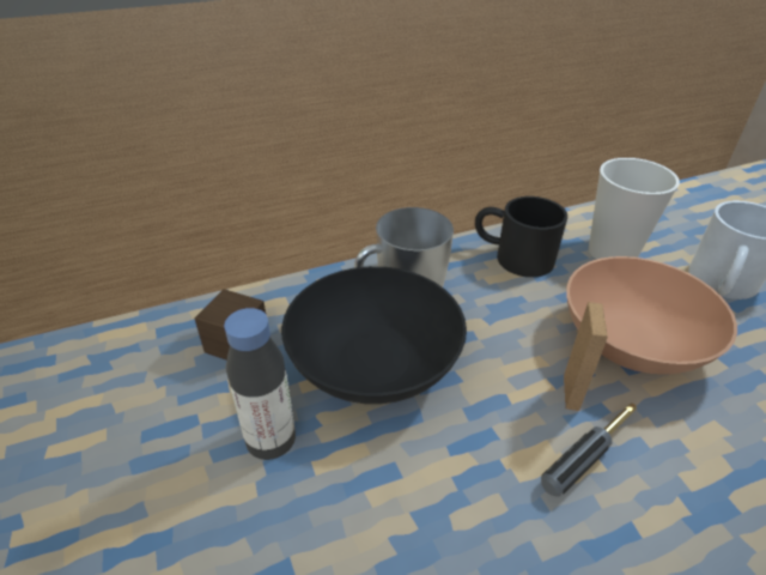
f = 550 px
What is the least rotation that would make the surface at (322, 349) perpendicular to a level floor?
58°

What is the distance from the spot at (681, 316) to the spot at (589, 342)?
193 millimeters

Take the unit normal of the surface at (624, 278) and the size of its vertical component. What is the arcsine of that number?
31°

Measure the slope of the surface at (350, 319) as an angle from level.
35°

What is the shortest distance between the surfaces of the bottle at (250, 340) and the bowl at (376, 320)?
19 millimeters

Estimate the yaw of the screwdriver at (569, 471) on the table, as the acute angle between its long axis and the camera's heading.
49°

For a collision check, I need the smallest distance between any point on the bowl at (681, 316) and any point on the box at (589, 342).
10 millimeters

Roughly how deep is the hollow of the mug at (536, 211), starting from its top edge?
61 millimeters

